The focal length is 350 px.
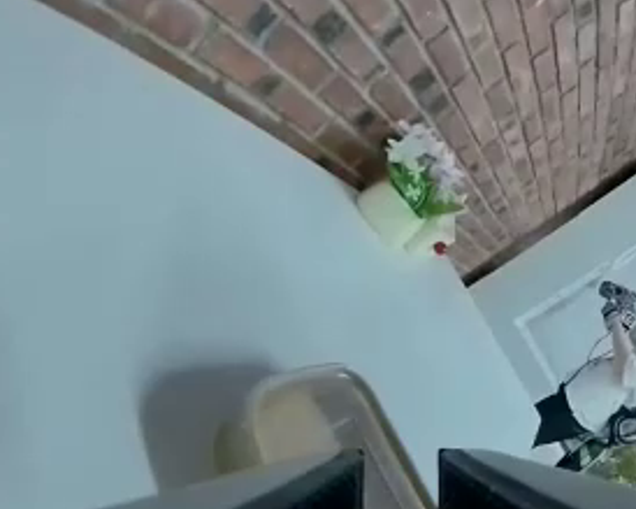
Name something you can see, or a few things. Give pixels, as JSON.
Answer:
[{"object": "container", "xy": [302, 424]}]

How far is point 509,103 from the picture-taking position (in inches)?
24.15

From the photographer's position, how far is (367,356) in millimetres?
346

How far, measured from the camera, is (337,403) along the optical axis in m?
0.212

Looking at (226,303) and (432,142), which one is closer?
(226,303)

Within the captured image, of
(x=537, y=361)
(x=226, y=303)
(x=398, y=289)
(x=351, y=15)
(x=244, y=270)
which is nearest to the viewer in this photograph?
(x=226, y=303)

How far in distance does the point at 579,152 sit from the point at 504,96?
1.667ft

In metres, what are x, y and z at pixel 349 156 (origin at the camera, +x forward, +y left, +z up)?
(0.618, -0.052, 0.174)

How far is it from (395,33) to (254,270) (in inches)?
14.93

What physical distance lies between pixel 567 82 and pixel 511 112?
15.2 centimetres

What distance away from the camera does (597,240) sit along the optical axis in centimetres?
105.4

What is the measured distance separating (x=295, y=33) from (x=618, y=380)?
1.560 m

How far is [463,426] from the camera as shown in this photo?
39.5cm

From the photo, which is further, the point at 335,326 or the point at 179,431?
the point at 335,326

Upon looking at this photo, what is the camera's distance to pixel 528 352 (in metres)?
1.170

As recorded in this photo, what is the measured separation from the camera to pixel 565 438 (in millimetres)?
1107

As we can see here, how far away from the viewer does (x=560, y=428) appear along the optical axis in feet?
3.687

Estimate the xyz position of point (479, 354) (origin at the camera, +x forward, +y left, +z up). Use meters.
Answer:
(0.623, -0.314, -0.200)
